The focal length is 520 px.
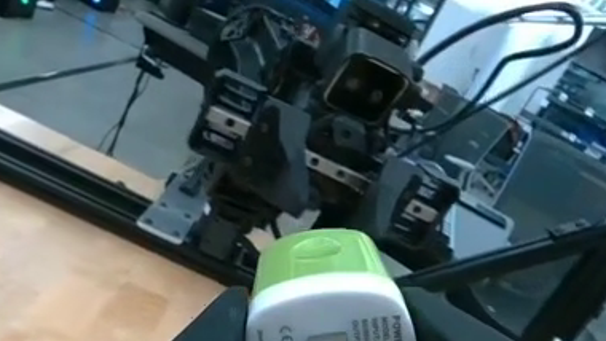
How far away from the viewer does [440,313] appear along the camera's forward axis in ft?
0.294

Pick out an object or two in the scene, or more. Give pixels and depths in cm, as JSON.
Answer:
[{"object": "green-and-white plug adapter", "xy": [329, 329], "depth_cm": 8.3}]

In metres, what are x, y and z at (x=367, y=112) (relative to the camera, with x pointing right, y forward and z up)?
(0.043, 0.354, 0.038)

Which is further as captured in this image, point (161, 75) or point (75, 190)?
point (161, 75)

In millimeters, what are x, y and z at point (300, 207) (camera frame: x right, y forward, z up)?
(-2, 269, -20)

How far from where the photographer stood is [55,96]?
3.168 meters

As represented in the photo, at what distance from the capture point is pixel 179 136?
341.2 centimetres

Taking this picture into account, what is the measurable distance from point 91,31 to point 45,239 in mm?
5151

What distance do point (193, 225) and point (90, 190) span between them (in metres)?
0.118

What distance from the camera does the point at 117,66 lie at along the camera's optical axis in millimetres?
4445

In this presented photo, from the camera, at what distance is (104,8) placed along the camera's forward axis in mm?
5435

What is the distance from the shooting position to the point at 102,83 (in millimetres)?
3828

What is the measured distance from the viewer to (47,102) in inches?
118.35

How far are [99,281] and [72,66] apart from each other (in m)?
3.921

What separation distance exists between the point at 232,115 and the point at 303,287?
0.255 metres

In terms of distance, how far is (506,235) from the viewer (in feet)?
3.536

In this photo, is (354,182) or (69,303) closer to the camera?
(354,182)
